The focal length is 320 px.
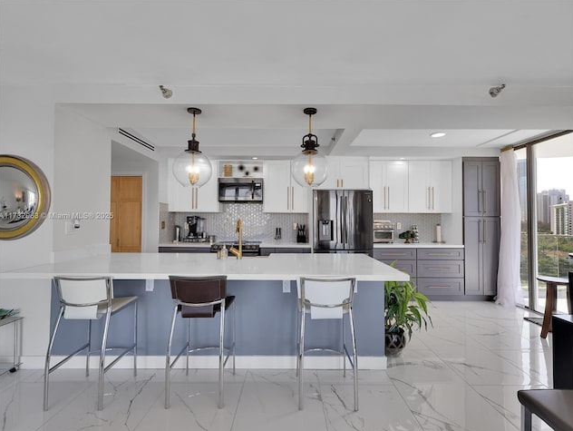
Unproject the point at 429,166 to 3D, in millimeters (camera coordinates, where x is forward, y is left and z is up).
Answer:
(5428, -2439, 835)

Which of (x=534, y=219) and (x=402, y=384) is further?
(x=534, y=219)

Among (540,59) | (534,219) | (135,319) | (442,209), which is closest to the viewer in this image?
(540,59)

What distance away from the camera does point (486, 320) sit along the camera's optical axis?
4.15 metres

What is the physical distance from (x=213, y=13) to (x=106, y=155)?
7.67 ft

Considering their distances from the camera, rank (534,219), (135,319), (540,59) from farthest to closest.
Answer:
(534,219) > (135,319) > (540,59)

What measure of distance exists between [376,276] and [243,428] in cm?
130

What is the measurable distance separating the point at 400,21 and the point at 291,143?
129 inches

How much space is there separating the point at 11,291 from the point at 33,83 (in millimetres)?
1774

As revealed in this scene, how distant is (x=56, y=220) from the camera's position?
271 centimetres

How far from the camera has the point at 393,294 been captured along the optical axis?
3.04 metres

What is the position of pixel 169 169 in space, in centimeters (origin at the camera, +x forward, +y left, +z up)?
(549, 202, 80)

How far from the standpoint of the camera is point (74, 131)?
2.92 metres

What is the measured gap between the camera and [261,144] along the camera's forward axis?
5.09 m

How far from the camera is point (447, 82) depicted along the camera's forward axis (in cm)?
260

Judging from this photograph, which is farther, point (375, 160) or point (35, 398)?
point (375, 160)

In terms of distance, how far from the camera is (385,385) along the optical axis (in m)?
2.50

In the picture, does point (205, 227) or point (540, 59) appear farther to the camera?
point (205, 227)

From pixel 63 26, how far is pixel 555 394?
9.88 ft

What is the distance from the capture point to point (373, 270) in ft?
8.02

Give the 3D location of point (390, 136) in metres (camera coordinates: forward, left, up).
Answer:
(4.42, -1.44, 1.09)

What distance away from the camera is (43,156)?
2684mm

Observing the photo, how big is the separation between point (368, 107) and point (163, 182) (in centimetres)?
377
